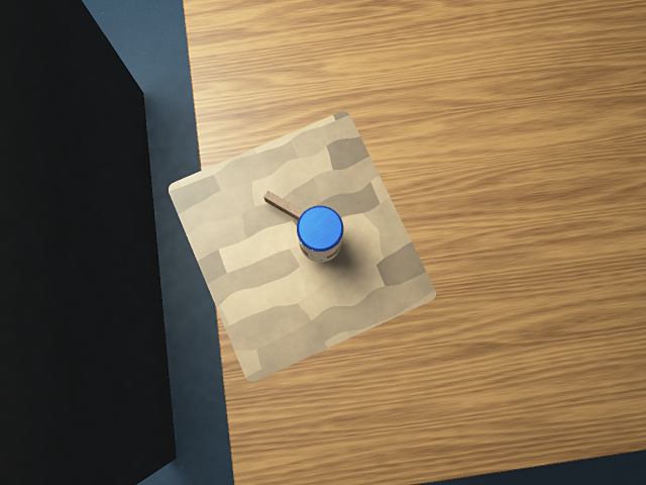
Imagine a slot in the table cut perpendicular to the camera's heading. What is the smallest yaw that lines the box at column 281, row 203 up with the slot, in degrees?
31°
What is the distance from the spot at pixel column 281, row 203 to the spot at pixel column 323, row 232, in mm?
127 mm
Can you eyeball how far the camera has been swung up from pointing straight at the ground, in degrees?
11°
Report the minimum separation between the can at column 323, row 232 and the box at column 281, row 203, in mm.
9 mm
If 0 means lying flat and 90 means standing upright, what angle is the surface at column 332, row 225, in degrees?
0°
